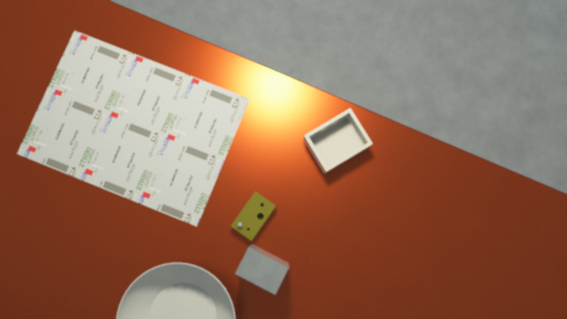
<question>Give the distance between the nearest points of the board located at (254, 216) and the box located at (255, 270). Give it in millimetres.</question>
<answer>5 mm</answer>
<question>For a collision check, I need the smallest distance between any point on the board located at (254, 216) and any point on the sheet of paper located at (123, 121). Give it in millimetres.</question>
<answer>48 mm</answer>
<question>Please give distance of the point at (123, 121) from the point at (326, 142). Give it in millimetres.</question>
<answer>312 mm</answer>
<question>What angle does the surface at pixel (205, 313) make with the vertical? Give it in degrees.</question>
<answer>90 degrees</answer>
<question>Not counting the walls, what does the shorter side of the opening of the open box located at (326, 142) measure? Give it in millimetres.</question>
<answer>52 mm</answer>
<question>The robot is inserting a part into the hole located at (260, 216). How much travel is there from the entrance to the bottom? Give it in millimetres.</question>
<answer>14 mm</answer>
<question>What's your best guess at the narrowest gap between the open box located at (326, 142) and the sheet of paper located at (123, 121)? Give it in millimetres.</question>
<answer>99 mm</answer>
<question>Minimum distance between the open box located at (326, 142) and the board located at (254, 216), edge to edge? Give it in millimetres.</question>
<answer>87 mm</answer>
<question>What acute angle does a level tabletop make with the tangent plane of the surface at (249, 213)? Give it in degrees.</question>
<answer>0 degrees</answer>
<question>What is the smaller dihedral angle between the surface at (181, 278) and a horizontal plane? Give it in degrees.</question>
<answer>44 degrees</answer>
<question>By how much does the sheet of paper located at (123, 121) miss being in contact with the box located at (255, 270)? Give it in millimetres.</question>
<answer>86 mm</answer>
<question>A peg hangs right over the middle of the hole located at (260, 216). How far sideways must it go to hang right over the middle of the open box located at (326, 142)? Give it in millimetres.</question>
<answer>159 mm</answer>
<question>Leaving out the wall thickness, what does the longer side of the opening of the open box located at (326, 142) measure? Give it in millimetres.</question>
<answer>70 mm</answer>
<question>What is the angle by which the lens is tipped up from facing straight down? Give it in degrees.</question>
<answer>7 degrees</answer>
